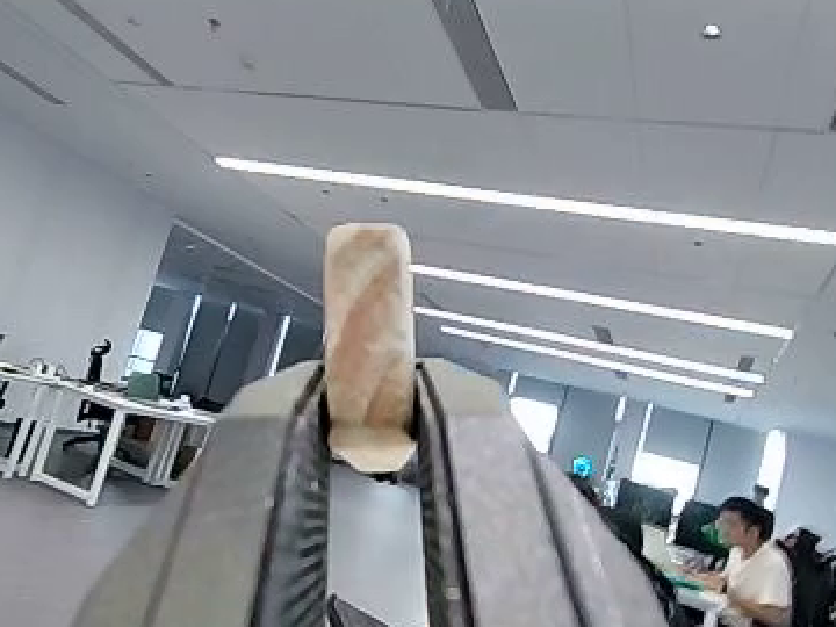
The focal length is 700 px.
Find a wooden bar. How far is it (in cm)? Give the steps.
Location: (372, 305)
Edges: (369, 224), (369, 474)
Apparent size = 474 - 224 = 250 px
Physical size: about 3.6 cm
Distance = focal length * physical size / apparent size = 700 * 3.6 / 250 = 10.1 cm
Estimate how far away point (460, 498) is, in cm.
6.5
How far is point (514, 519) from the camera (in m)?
0.064
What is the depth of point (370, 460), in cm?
9.5
